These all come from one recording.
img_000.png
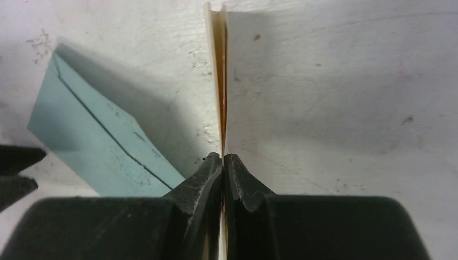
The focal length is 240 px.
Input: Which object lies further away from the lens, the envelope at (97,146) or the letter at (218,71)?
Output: The envelope
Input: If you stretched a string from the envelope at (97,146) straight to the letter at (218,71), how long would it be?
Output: Approx. 15.7 cm
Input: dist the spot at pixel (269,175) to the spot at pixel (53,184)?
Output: Approx. 27.6 cm
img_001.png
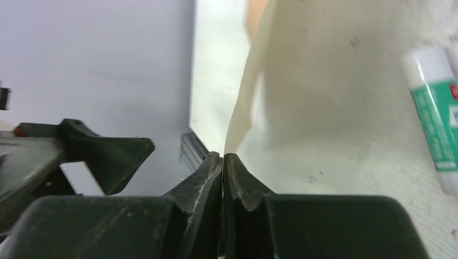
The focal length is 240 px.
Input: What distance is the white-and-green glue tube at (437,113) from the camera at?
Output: Approx. 12.5 cm
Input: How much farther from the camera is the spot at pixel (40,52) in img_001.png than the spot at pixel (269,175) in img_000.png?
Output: 21.9 cm
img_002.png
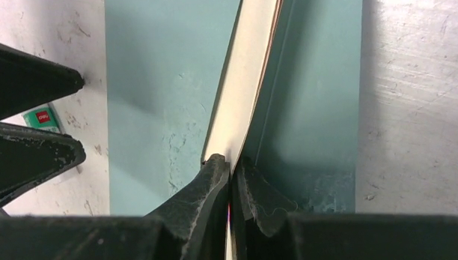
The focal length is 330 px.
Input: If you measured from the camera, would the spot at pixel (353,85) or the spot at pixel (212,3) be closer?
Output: The spot at pixel (353,85)
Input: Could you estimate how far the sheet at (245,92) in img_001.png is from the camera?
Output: Approx. 32.9 cm
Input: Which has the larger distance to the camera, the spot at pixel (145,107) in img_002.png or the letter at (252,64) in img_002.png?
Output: The spot at pixel (145,107) in img_002.png
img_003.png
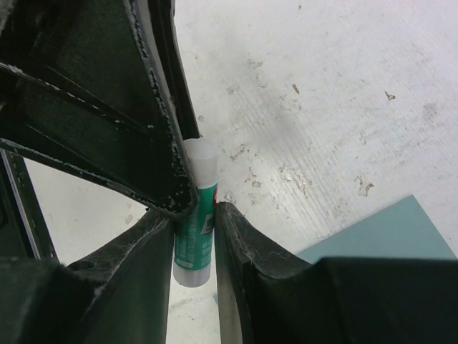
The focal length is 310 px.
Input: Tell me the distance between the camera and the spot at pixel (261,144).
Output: Approx. 34.4 cm
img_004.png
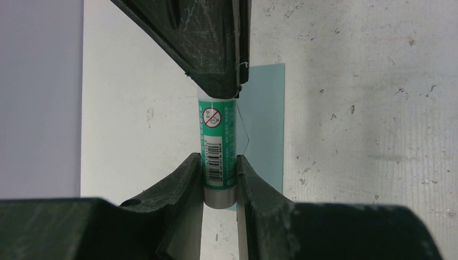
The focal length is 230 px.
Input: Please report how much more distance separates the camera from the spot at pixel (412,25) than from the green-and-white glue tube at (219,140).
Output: Approx. 15.0 cm
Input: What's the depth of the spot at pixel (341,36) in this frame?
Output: Approx. 29.8 cm
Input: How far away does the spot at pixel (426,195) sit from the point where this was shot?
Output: Approx. 26.1 cm
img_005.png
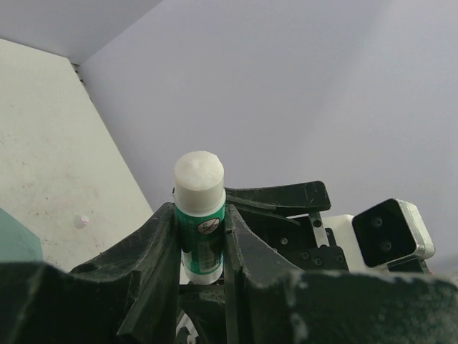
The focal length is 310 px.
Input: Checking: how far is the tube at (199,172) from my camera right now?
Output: Approx. 10.4 cm
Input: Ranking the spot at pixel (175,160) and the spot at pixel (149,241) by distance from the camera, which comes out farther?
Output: The spot at pixel (175,160)
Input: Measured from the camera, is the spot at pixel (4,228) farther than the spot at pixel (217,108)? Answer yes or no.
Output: No
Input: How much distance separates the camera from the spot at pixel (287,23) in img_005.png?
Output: Approx. 80.2 cm
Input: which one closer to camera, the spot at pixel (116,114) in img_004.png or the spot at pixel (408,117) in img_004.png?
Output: The spot at pixel (408,117) in img_004.png
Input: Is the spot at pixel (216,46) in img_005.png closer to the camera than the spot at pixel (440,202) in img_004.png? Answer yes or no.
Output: No
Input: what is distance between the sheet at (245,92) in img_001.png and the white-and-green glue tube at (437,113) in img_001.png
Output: Approx. 22.6 cm
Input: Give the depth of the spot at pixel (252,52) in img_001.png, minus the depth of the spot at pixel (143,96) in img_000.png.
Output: 10.2 cm
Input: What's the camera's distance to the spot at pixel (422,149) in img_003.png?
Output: Approx. 31.6 cm
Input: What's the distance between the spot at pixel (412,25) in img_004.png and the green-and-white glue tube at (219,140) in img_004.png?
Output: Approx. 29.3 cm
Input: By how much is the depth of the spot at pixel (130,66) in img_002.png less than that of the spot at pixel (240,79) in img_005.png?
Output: 65.3 cm
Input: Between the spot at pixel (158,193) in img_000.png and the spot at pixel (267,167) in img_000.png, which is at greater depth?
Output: The spot at pixel (158,193) in img_000.png
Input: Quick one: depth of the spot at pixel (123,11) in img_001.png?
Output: Approx. 43.8 cm
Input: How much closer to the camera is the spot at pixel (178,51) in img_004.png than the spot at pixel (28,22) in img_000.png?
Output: 11.1 cm
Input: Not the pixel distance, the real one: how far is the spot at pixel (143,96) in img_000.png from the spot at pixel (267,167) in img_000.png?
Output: Approx. 11.9 cm
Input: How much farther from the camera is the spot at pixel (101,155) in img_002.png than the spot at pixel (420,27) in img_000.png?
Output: 11.4 cm
